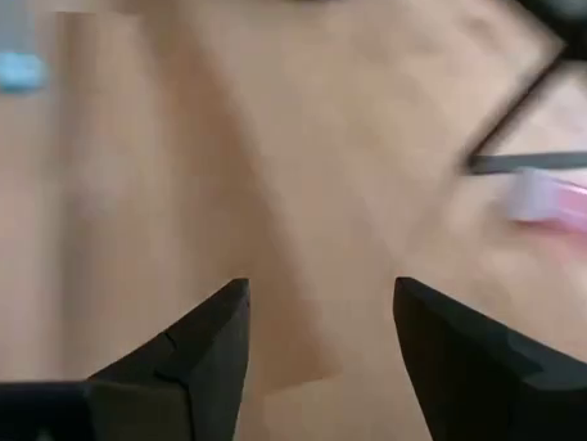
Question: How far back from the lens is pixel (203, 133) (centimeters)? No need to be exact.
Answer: 20 cm from the camera.

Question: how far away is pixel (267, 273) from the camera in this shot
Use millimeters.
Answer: The camera is 161 mm from pixel (267, 273).

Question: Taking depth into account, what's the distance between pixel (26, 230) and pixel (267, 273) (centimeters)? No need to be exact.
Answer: Estimated: 9 cm.

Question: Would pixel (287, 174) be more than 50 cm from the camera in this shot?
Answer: No.

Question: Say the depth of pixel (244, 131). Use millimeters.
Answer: The camera is 208 mm from pixel (244, 131).

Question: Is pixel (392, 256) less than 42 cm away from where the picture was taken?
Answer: Yes.

